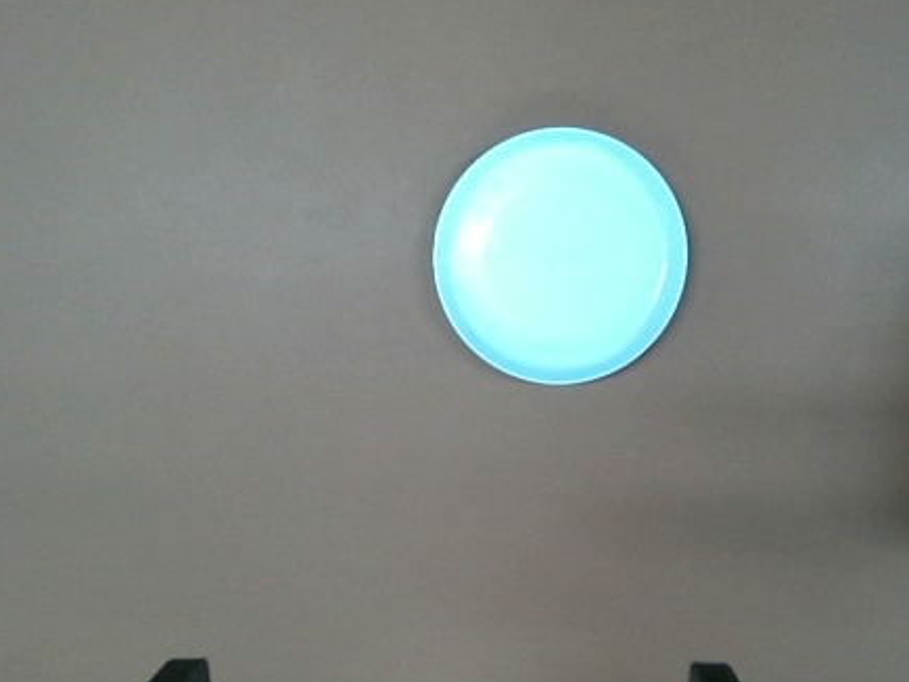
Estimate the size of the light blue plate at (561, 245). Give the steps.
Real size ~ 18.6 cm
Edges: (560, 128), (560, 383)
Apparent size = 383 - 128 = 255 px
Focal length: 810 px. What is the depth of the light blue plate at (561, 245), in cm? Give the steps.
Depth = focal length * real size / apparent size = 810 * 18.6 / 255 = 59.1 cm
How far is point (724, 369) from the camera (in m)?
0.614
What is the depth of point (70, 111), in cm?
62.8
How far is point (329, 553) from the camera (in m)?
0.661
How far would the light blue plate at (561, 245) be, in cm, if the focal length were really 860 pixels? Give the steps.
Depth = focal length * real size / apparent size = 860 * 18.6 / 255 = 62.7 cm
